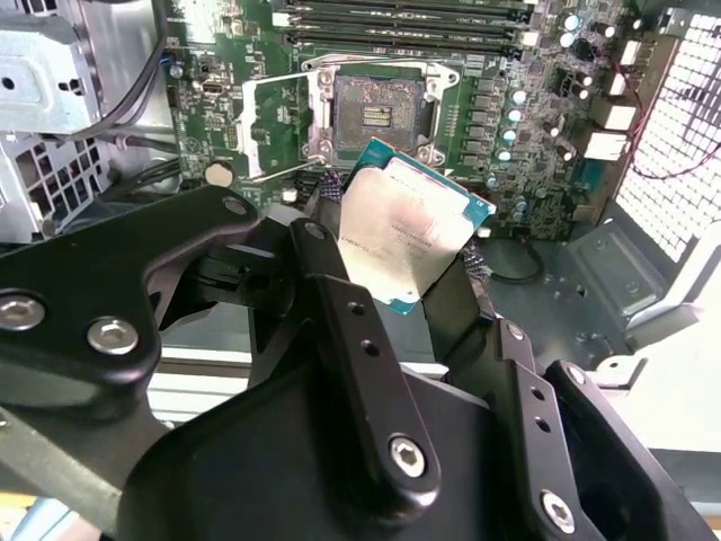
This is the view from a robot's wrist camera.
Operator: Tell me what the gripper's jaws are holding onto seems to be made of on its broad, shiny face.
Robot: The broad, shiny face seems to be made of metal.
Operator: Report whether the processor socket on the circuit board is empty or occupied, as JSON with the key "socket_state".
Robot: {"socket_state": "empty"}
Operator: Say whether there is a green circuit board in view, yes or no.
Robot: Yes, there is.
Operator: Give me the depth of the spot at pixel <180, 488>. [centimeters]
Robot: 5.2
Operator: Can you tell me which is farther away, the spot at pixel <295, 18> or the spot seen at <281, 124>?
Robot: spot seen at <281, 124>
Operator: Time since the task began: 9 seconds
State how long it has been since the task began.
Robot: 9 seconds
